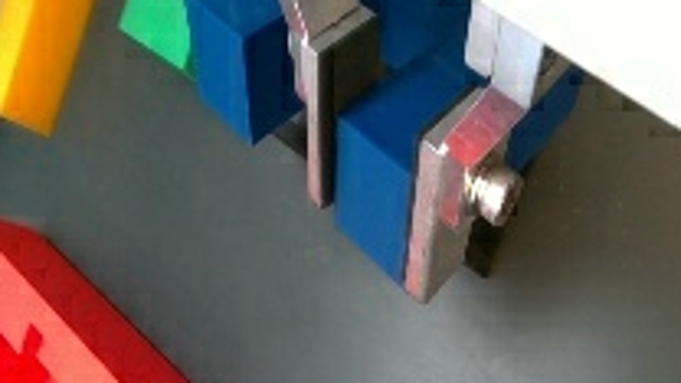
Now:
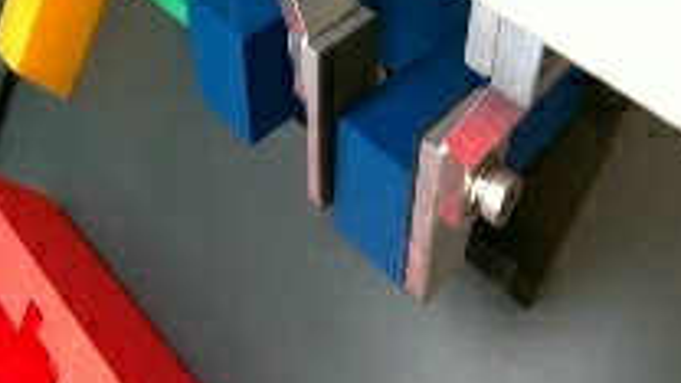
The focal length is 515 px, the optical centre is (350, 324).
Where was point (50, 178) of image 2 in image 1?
[35, 212]
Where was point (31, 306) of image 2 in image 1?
[30, 329]
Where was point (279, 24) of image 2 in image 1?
moved
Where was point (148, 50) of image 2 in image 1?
[127, 84]
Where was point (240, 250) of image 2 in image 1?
[225, 258]
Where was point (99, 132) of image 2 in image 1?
[83, 164]
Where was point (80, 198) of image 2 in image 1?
[66, 228]
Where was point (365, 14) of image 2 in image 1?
moved
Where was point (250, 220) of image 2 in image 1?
[233, 231]
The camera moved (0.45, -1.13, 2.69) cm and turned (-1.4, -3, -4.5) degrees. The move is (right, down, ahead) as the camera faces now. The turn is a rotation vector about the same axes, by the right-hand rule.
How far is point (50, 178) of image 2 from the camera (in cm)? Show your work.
Match in image 1: (35, 212)
Lens distortion: small, but non-square pixels can throw off triangulation
Depth by eye: about 36.2 cm
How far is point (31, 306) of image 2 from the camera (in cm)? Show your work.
Match in image 1: (30, 329)
Lens distortion: small
Corrected for the turn = (30, 329) rotated by (1.4, 3, 4.5) degrees = (67, 293)
Parallax in x = 67 - 31 = 36 px
Pixels from centre = 67 - 350 = -283 px
Depth = (focal length * move right - pixels from centre * move ahead) / parallax = (515 * 0.45 - (-283) * 2.69) / 36 = (231.75 - (-761.27)) / 36 = 993.02 / 36 = 27.6 cm
